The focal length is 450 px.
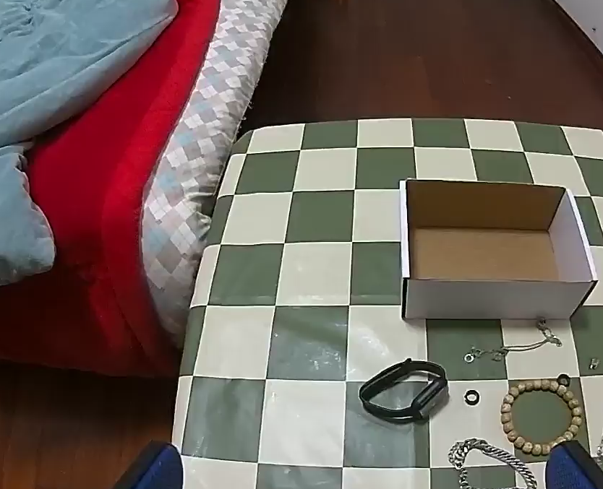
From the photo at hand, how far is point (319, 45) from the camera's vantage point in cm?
172.1

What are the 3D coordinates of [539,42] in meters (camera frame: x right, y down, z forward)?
(0.989, -0.939, 1.607)

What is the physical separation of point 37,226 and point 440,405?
0.519 metres

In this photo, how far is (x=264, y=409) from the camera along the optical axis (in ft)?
1.272

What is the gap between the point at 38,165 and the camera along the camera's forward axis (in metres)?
0.604

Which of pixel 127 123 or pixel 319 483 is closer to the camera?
pixel 319 483

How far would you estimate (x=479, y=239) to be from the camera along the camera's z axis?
0.464 metres

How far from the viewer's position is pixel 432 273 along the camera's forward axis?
447 millimetres

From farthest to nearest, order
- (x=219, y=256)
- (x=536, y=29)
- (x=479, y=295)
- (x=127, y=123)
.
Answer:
(x=536, y=29) > (x=127, y=123) > (x=219, y=256) > (x=479, y=295)

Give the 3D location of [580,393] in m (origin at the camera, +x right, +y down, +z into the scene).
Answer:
(0.261, 0.134, 0.340)

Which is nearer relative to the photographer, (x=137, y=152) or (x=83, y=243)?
(x=83, y=243)

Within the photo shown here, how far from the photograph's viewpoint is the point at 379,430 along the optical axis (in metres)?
0.359

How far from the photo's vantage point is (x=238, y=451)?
366 mm

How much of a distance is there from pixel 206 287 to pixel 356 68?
4.351ft

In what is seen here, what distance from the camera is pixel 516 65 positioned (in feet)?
4.888

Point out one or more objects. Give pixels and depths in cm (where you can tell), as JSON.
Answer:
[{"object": "small black ring", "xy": [472, 399]}, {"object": "fine necklace", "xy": [505, 349]}, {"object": "empty white cardboard box", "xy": [492, 251], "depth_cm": 45.2}, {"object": "bed", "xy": [33, 128], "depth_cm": 60.7}, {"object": "black wristband", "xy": [403, 389], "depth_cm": 37.7}, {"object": "chunky silver chain", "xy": [492, 469]}]

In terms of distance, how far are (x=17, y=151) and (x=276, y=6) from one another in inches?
30.82

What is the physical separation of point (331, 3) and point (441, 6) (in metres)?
0.539
